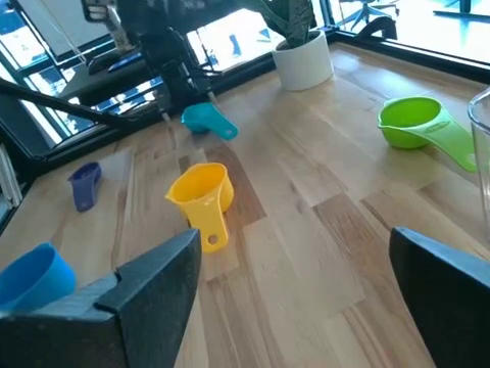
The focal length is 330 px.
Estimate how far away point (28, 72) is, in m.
3.102
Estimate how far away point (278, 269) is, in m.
0.296
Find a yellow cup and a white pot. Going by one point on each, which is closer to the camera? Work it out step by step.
Yellow cup: at (205, 175), depth ~ 39.8 cm
White pot: at (303, 62), depth ~ 56.5 cm
Depths: 39.8 < 56.5
Closer: yellow cup
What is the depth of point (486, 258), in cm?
23.9
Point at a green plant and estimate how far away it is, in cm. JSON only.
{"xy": [287, 14], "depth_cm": 52.4}
